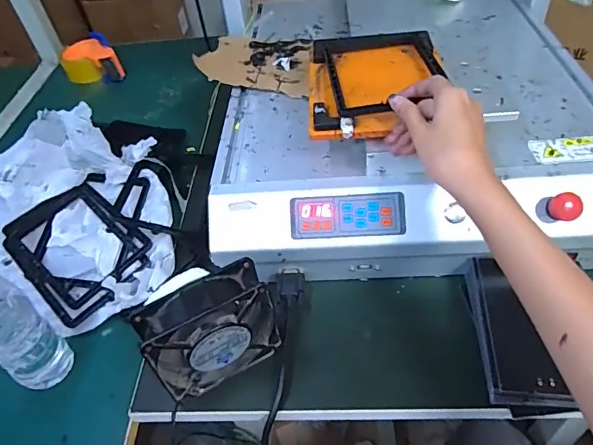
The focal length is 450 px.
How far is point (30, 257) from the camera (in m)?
0.550
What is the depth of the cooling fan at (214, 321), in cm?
43.2
